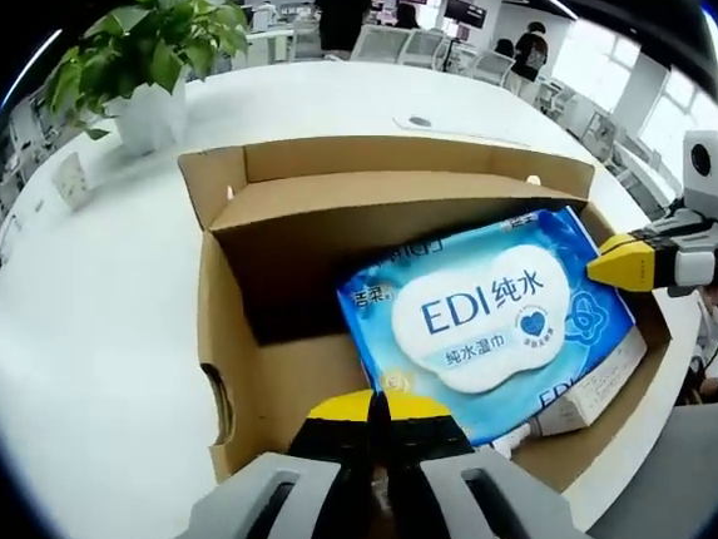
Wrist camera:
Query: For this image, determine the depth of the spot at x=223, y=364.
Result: Somewhere near 91 mm.
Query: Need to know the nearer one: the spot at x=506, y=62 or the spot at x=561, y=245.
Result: The spot at x=561, y=245 sits closer.
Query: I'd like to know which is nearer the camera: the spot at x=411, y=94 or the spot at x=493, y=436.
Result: The spot at x=493, y=436, by the look of it.
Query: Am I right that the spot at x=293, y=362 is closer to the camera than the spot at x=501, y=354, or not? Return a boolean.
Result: false
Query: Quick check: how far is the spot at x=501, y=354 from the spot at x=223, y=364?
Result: About 131 mm apart.
